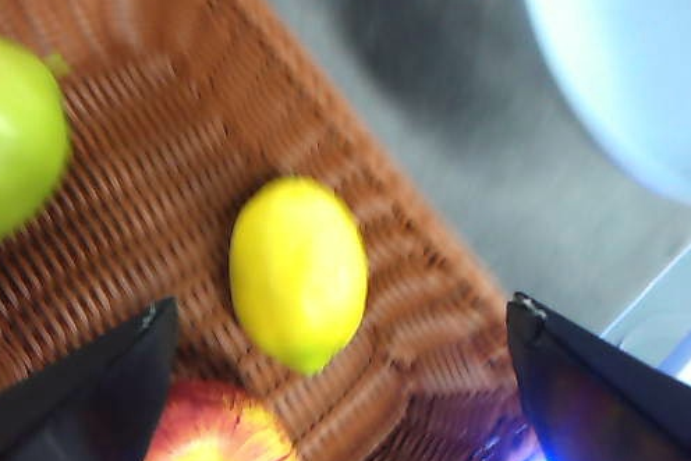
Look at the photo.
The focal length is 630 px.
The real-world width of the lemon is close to 57 millimetres.
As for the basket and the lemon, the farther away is the basket.
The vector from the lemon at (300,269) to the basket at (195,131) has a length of 107 millimetres.
